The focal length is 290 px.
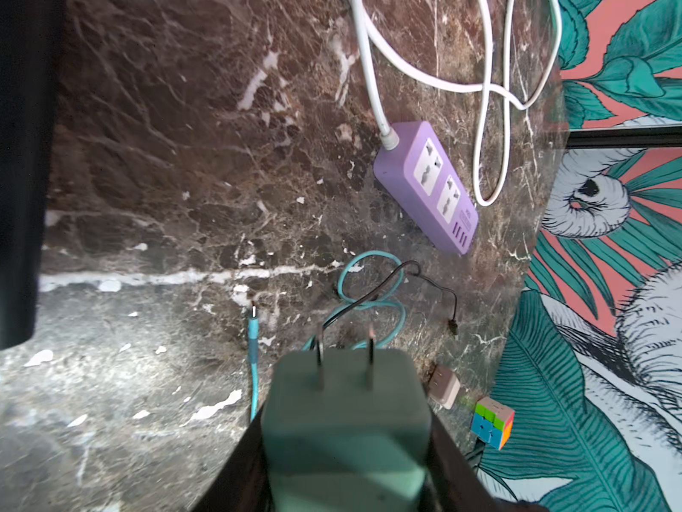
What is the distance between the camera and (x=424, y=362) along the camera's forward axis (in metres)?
0.38

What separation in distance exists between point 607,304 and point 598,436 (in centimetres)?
24.6

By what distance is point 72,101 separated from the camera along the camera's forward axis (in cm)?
11.4

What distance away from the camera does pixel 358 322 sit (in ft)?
0.88

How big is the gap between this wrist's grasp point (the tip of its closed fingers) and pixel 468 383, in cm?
51.2

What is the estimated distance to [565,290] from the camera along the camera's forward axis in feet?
2.15

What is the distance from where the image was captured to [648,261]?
1.894ft

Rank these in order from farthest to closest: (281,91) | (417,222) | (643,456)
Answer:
(643,456) → (417,222) → (281,91)

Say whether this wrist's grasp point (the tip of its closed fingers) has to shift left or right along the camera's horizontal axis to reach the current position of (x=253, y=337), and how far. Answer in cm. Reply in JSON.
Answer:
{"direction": "left", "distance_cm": 5.6}

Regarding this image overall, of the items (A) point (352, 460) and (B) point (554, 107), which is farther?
(B) point (554, 107)

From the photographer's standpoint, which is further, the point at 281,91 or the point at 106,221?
the point at 281,91

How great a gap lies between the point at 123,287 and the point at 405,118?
236 mm

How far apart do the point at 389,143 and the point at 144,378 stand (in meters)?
0.21

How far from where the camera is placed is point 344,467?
70 mm

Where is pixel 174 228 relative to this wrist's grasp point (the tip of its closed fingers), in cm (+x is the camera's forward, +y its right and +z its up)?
(5.2, -8.7, 6.1)

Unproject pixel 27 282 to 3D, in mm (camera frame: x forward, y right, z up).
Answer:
(104, -112, -9)

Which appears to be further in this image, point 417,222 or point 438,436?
point 417,222

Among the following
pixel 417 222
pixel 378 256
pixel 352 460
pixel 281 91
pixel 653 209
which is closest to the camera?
pixel 352 460

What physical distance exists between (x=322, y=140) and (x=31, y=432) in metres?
0.20

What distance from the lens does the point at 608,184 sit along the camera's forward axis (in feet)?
2.14

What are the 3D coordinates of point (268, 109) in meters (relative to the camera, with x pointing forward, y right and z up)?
(0.168, -0.043, 0.081)

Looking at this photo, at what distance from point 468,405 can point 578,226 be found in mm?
480

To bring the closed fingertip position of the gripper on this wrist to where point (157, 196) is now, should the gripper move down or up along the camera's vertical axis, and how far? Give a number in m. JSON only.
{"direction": "up", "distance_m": 0.075}

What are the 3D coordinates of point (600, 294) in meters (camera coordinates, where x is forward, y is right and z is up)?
(0.613, 0.563, -0.078)

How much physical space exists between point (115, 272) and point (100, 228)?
20 millimetres

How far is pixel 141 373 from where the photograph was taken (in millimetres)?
153

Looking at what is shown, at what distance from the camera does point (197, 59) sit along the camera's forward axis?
0.456 feet
